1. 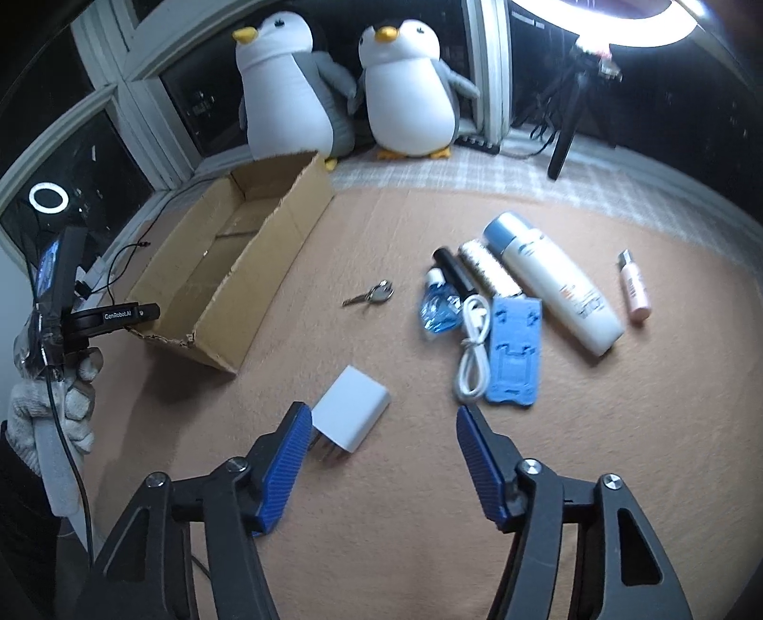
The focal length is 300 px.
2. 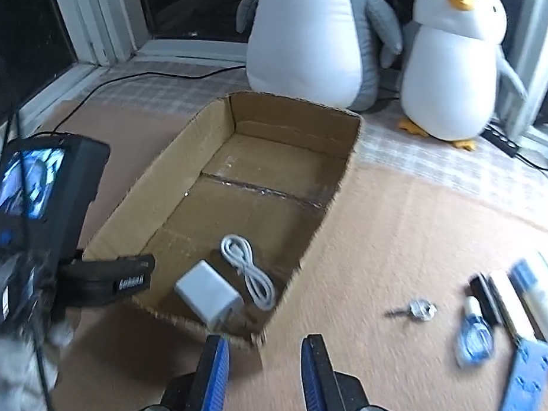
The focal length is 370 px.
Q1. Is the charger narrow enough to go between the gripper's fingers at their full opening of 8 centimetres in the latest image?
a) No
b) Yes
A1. b

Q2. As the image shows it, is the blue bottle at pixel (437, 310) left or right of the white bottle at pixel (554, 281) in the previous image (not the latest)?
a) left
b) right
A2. a

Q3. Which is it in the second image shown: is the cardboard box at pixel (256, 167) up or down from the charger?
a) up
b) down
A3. a

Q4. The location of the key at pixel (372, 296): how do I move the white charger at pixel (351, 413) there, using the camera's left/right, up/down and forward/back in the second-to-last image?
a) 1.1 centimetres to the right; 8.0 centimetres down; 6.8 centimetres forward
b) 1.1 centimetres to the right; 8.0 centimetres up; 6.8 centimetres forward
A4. b

